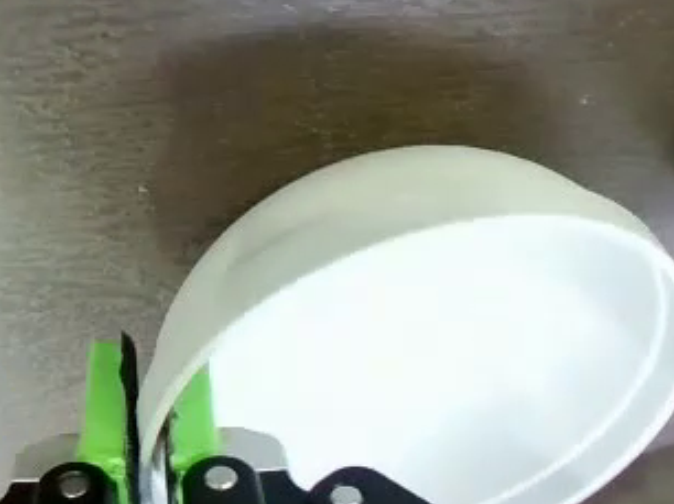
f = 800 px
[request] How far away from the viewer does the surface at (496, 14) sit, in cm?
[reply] 14.8 centimeters
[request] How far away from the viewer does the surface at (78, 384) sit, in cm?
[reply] 19.7 centimeters
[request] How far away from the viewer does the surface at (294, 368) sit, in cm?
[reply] 18.3 centimeters
